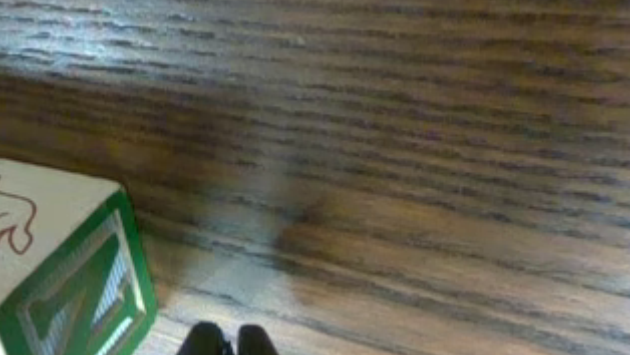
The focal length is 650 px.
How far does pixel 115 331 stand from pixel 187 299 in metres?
0.013

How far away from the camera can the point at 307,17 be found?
0.234 feet

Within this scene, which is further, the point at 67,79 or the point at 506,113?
the point at 67,79

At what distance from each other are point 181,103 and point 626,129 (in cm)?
5.1

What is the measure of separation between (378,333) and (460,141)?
35 mm

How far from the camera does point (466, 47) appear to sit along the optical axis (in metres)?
0.068

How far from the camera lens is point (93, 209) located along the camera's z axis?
0.092 metres

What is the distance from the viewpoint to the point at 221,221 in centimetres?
9.5

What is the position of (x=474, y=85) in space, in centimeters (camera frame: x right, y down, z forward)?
(1.6, -1.0, 7.0)

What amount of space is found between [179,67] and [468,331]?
0.051 metres

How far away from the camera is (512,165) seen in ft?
0.240

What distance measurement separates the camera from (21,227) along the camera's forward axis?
0.293 ft

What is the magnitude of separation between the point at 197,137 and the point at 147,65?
0.012 metres

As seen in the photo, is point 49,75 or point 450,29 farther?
point 49,75

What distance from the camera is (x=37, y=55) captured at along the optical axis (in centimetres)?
9.0

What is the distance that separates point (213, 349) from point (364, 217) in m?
0.026

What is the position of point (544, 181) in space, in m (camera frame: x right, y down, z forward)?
(0.024, 0.000, 0.073)

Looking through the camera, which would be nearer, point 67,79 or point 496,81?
point 496,81

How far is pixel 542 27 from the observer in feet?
0.208

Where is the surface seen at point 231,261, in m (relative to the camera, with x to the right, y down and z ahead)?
(-0.013, 0.013, 0.099)

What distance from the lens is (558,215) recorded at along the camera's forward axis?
0.245 ft
